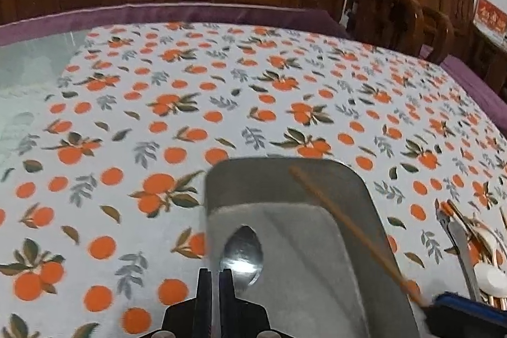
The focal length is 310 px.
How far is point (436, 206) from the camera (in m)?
0.279
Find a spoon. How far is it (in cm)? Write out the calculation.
Position in the image: (242, 255)
Endpoints: (229, 237), (255, 280)
Apparent size = √((255 - 229)² + (280 - 237)²) = 50 px
Physical size ≈ 3.6 cm
Distance = focal length × physical size / apparent size = 310 × 3.6 / 50 = 22.3 cm
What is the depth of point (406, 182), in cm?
29.6
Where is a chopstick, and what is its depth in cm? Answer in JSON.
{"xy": [384, 262], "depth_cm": 18.4}
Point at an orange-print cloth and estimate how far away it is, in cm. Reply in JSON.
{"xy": [90, 242], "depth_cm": 22.7}
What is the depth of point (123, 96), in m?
0.353
